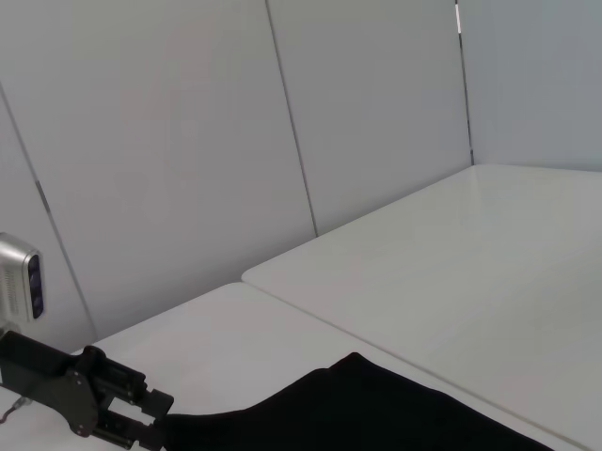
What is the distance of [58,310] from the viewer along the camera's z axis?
0.83 m

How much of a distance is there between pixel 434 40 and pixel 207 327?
66.2 cm

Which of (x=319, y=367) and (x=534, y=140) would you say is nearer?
(x=319, y=367)

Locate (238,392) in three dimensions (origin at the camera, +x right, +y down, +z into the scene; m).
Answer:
(-0.073, 0.176, 0.608)

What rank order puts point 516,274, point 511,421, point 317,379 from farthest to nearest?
point 516,274 > point 317,379 > point 511,421

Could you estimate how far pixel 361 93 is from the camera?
3.261 ft

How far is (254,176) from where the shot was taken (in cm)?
93.0

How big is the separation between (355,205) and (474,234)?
255mm

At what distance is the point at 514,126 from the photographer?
1.07 meters

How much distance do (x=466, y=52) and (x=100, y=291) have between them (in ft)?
2.54

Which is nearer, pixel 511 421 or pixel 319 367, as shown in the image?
pixel 511 421

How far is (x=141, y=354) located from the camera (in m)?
0.73

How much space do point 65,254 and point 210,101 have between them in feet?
1.00

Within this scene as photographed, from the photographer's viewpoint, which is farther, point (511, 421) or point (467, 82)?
point (467, 82)

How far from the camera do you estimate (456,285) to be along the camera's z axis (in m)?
0.72

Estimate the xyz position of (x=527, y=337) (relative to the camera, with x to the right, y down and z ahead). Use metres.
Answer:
(0.226, 0.113, 0.588)

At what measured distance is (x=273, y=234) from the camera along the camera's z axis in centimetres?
97.6

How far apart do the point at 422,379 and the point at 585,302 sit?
0.21 metres

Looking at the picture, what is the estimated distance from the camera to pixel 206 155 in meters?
0.88

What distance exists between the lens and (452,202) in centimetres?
100.6

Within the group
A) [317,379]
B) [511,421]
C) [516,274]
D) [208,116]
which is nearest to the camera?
[511,421]

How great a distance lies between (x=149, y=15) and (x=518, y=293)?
0.61m

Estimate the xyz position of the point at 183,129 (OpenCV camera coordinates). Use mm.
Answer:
(-183, -147, 853)
